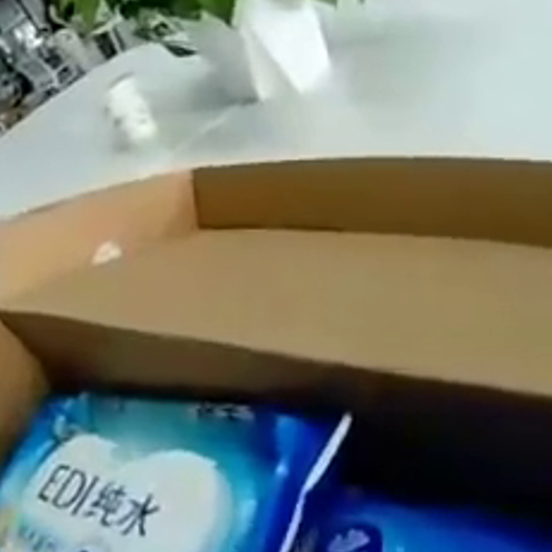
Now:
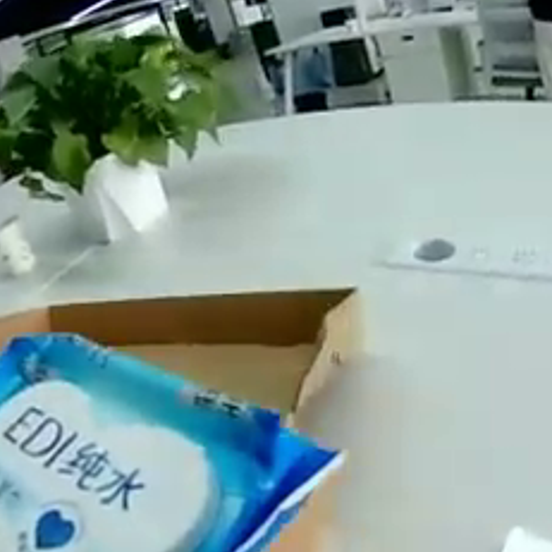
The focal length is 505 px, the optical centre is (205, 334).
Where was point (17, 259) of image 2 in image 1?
[134, 123]
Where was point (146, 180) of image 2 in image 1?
[304, 26]
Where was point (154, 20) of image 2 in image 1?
out of view
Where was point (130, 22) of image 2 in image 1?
out of view
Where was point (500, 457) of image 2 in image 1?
out of view
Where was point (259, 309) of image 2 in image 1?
out of view
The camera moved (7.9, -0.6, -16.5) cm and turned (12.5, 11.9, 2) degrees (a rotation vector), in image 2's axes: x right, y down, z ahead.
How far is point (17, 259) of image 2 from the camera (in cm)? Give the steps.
Match in image 1: (134, 123)
Lens distortion: too large to triangulate
Estimated depth ≈ 75.8 cm
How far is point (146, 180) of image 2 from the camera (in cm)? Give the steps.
Match in image 1: (304, 26)
Lens distortion: too large to triangulate
Estimated depth ≈ 71.2 cm
